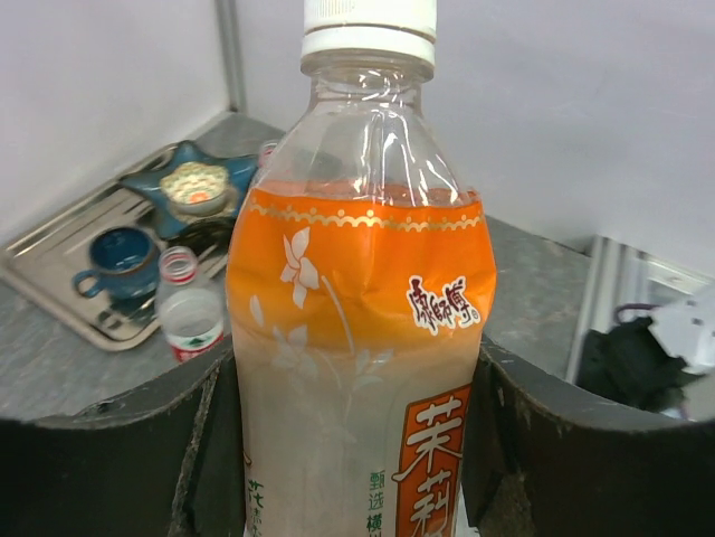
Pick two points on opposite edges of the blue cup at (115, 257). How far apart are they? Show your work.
Actual size ≈ 9.0 cm
Edge pixels: (115, 228), (115, 299)
Apparent size = 299 − 228 = 71 px
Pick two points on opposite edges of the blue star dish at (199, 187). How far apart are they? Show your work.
Actual size ≈ 17.5 cm
Edge pixels: (153, 213), (249, 155)
Apparent size = √((249 − 153)² + (213 − 155)²) = 112 px
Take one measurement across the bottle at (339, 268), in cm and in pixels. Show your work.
Actual size ≈ 6.0 cm
Edge pixels: (228, 268), (495, 268)
Apparent size = 495 − 228 = 267 px
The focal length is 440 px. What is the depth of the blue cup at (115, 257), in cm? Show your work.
Depth = focal length × actual size ÷ apparent size = 440 × 9.0 ÷ 71 = 55.8 cm
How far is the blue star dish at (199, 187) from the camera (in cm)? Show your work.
Depth = focal length × actual size ÷ apparent size = 440 × 17.5 ÷ 112 = 68.8 cm
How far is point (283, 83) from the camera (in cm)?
81.3
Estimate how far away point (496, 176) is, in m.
0.738
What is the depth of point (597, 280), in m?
0.668
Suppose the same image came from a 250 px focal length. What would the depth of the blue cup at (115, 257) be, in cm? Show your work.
Depth = focal length × actual size ÷ apparent size = 250 × 9.0 ÷ 71 = 31.7 cm
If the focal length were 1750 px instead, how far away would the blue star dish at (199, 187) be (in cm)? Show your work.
Depth = focal length × actual size ÷ apparent size = 1750 × 17.5 ÷ 112 = 273.4 cm
